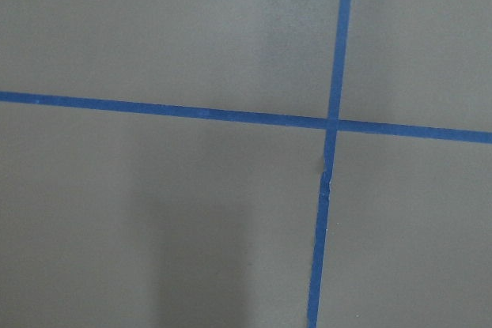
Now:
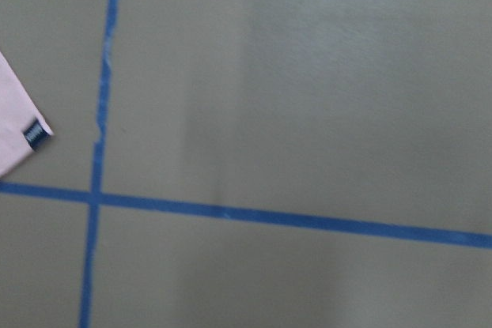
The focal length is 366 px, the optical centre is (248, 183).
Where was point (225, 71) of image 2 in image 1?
out of view
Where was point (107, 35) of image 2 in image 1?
out of view
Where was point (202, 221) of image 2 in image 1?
out of view
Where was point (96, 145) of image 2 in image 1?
out of view
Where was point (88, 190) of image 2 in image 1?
out of view
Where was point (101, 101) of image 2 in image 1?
out of view
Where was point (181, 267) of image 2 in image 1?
out of view
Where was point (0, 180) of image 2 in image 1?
out of view
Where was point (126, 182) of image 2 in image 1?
out of view
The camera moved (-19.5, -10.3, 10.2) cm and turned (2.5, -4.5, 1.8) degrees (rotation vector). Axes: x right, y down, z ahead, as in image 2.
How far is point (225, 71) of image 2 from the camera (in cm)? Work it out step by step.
Match in image 1: out of view, so can't triangulate
Depth: about 28.7 cm
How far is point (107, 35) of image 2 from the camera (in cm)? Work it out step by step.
Match in image 1: out of view, so can't triangulate
Depth: about 30.4 cm
